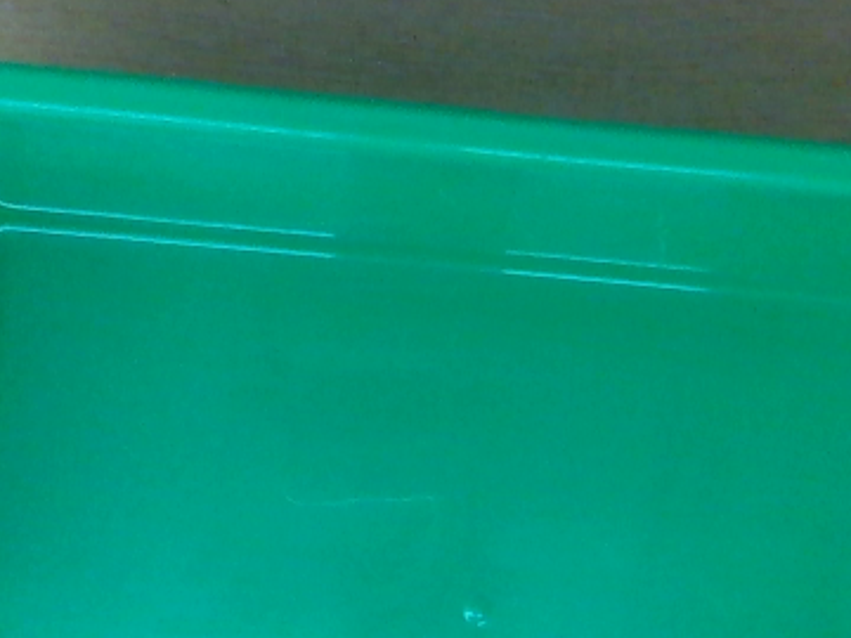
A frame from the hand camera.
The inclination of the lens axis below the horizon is 87°.
